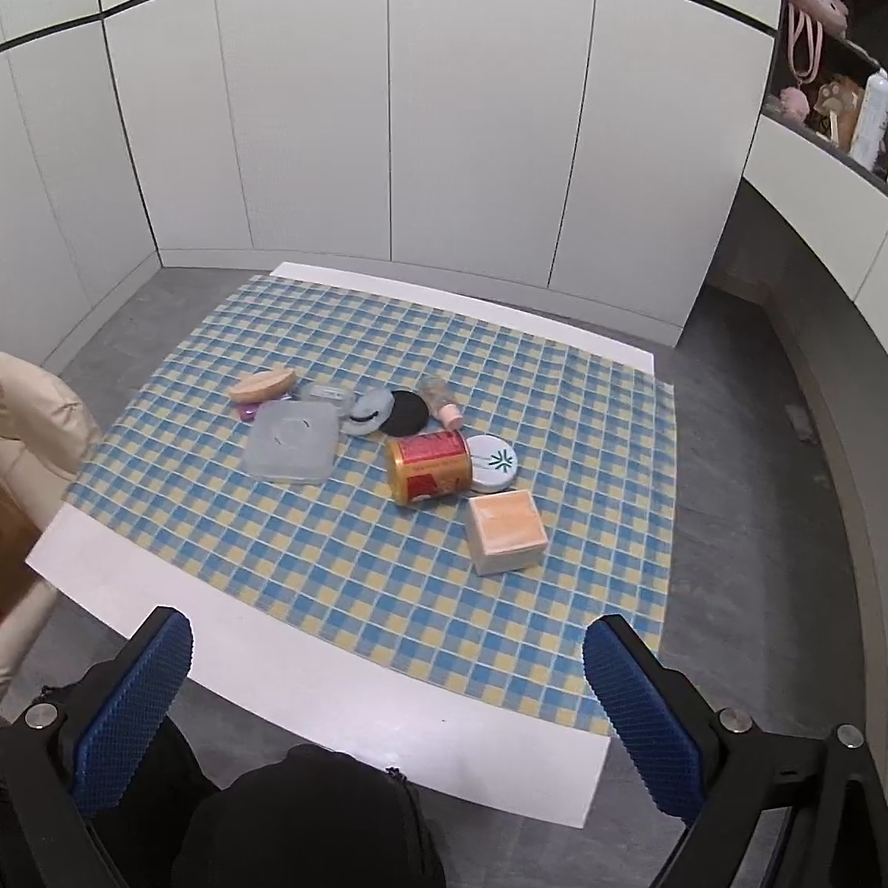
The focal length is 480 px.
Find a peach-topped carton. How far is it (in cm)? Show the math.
Position in the image: (505, 530)
Opposite edges: (499, 493), (513, 570)
Size in the image = √((513 - 499)² + (570 - 493)²) = 78 px
Real size ≈ 6.2 cm
Distance from the camera = focal length · real size / size in the image = 480 · 6.2 / 78 = 38.2 cm
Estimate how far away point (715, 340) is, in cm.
129.6
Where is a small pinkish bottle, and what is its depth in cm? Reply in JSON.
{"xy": [444, 404], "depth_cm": 46.9}
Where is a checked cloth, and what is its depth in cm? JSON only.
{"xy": [383, 580], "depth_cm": 38.2}
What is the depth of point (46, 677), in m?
0.760
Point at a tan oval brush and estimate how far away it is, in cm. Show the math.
Position in the image: (264, 386)
Opposite edges: (228, 396), (297, 377)
Size in the image = √((297 - 228)² + (396 - 377)²) = 72 px
Real size ≈ 7.2 cm
Distance from the camera = focal length · real size / size in the image = 480 · 7.2 / 72 = 48.0 cm
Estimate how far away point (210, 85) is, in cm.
95.6
